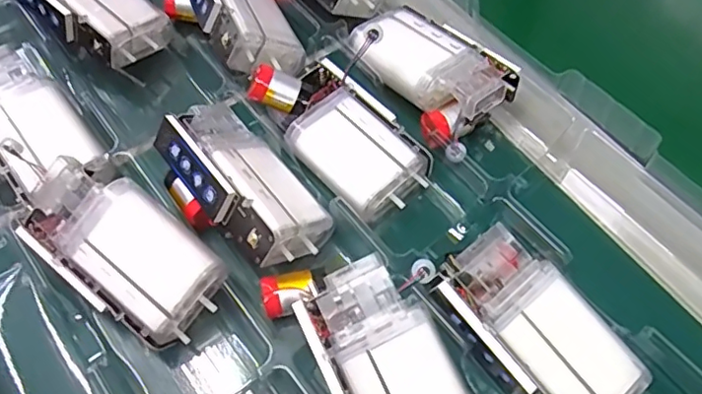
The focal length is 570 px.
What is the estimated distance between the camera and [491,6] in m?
0.84

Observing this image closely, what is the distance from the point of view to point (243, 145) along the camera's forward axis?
251mm

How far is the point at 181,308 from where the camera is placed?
0.710 ft

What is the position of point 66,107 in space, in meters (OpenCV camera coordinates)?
(-0.141, -0.044, 0.284)

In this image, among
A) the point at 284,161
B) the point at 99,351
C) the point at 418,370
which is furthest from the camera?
the point at 284,161

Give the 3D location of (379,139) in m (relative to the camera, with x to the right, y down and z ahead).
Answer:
(0.013, -0.026, 0.259)

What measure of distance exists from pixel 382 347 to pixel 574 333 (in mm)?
73

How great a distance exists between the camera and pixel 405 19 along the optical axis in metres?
0.29

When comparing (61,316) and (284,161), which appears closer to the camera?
(61,316)

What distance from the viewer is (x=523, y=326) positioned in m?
0.21

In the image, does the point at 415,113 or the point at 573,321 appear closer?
the point at 573,321

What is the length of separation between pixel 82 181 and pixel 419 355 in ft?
0.48

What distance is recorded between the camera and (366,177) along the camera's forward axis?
248 mm

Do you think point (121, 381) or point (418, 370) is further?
point (121, 381)

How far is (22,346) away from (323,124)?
15.9 cm

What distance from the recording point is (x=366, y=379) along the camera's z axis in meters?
0.20

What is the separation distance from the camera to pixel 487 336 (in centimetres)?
20.7

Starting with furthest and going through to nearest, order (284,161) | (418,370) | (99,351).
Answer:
(284,161), (99,351), (418,370)

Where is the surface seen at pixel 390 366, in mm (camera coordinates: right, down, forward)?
(14, 59, 200)

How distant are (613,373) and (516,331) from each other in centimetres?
3.8

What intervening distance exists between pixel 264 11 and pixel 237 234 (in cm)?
12.2

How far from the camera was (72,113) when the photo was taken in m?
0.29

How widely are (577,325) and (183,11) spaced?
9.92 inches
